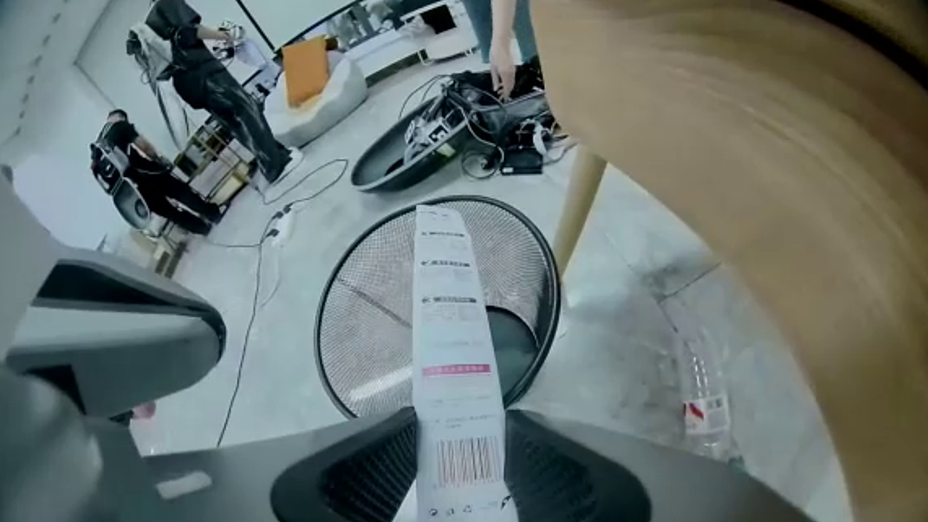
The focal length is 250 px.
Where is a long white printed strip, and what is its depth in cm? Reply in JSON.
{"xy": [462, 495], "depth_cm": 8.9}
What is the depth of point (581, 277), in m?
0.447
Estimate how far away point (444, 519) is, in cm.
8.3
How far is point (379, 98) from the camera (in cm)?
148.1
